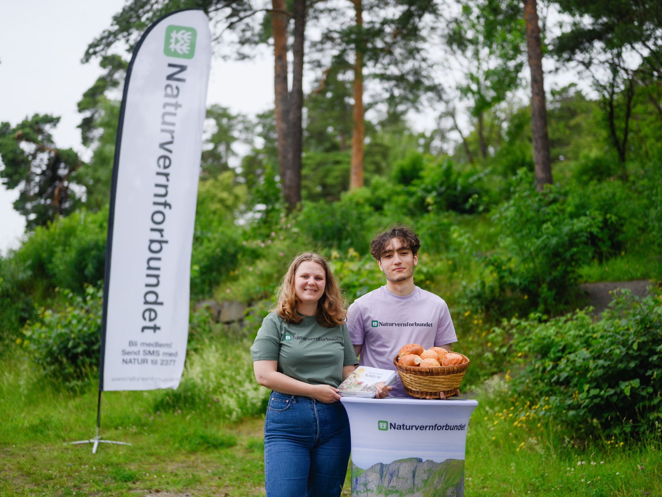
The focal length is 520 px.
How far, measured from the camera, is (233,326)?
395 inches

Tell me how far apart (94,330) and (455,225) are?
652 centimetres

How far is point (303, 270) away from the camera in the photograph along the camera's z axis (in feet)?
9.13

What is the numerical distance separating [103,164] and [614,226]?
22.2 metres

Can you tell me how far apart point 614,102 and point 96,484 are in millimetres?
18588

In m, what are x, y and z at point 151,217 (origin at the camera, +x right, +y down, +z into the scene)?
(-2.05, -0.35, 6.03)

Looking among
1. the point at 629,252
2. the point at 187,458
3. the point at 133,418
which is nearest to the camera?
the point at 187,458

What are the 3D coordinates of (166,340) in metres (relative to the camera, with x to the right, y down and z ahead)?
(-1.85, 1.04, 5.94)

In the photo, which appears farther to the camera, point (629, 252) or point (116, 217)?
point (629, 252)

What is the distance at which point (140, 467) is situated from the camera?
5337 mm

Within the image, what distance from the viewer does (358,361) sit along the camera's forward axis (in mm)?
2872

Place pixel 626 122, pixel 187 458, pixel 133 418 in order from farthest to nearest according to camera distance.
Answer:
pixel 626 122
pixel 133 418
pixel 187 458

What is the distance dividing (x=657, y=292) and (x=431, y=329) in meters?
4.20

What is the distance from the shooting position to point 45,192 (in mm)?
23544

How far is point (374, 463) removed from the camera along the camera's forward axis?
2411 millimetres

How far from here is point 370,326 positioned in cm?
293

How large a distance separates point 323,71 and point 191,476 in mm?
15582

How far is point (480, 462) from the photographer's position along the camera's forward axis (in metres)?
4.80

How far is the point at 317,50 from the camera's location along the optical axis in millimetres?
16895

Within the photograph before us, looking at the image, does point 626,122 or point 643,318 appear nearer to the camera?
point 643,318

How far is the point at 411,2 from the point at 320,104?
9.52 m

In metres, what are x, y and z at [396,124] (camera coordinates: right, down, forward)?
(2.49, -4.75, 19.87)

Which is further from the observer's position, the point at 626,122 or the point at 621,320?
the point at 626,122
